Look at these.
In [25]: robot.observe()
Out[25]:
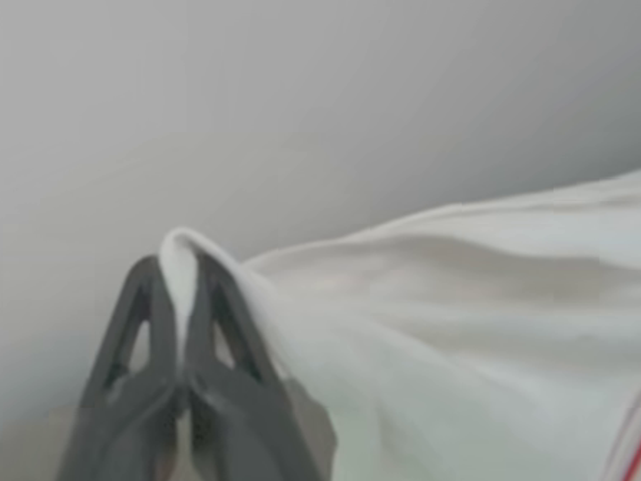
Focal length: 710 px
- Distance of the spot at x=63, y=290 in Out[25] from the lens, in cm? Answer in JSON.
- {"estimate_cm": 55.0}
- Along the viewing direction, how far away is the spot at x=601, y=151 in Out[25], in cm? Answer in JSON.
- {"estimate_cm": 62.7}
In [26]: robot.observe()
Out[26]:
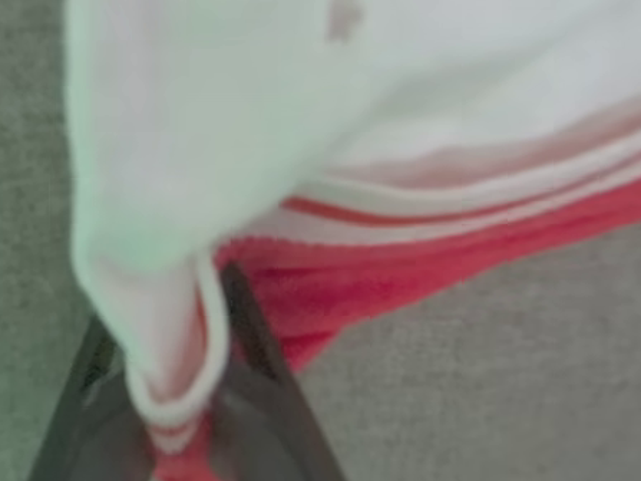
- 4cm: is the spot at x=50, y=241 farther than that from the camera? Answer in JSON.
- {"estimate": true}
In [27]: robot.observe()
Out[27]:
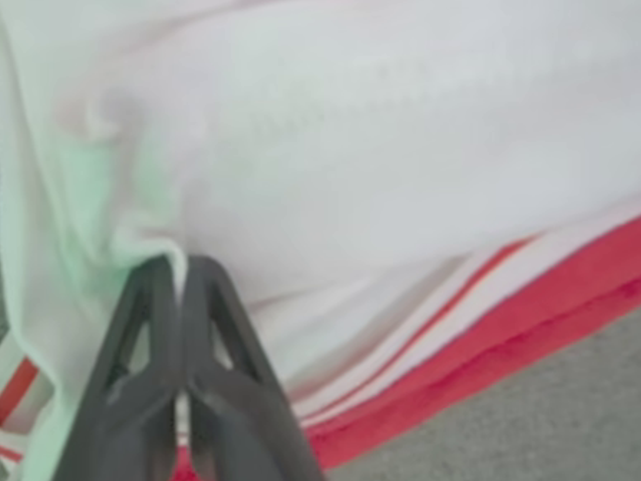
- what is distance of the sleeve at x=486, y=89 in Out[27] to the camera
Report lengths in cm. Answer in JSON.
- {"estimate_cm": 13.0}
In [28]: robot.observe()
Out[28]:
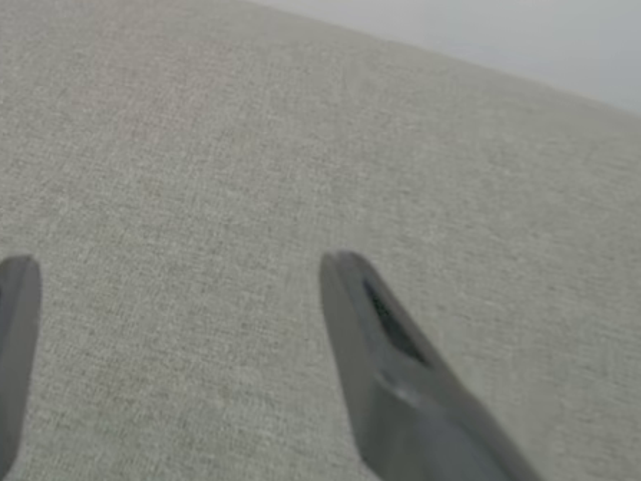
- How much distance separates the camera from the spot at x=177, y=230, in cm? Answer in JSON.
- {"estimate_cm": 24.8}
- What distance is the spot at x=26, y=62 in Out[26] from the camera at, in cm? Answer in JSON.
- {"estimate_cm": 6.5}
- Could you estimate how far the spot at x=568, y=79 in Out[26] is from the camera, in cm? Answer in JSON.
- {"estimate_cm": 9.3}
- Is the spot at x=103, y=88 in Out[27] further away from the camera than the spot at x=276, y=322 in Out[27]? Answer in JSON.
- {"estimate": false}
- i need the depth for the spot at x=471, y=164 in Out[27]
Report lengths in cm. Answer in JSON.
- {"estimate_cm": 13.2}
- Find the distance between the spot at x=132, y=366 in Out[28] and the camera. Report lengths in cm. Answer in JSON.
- {"estimate_cm": 20.2}
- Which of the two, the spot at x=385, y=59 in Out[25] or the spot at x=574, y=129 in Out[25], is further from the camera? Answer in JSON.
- {"estimate": "spot at x=574, y=129 in Out[25]"}
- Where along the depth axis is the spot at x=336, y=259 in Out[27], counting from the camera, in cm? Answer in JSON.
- {"estimate_cm": 12.6}
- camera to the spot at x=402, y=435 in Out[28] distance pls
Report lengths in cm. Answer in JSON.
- {"estimate_cm": 8.0}
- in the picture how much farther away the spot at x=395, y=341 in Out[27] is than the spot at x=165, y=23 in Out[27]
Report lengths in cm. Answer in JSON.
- {"estimate_cm": 3.3}
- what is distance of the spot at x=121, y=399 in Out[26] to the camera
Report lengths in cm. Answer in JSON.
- {"estimate_cm": 7.1}
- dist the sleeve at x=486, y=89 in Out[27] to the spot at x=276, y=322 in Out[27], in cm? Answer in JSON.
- {"estimate_cm": 5.6}
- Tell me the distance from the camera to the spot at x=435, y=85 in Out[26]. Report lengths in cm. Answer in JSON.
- {"estimate_cm": 8.3}
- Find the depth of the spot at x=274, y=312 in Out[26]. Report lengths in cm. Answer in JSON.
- {"estimate_cm": 9.8}
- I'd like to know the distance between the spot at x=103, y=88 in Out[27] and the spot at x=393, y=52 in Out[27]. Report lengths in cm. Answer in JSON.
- {"estimate_cm": 4.9}
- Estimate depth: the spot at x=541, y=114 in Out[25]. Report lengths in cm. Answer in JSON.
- {"estimate_cm": 57.5}
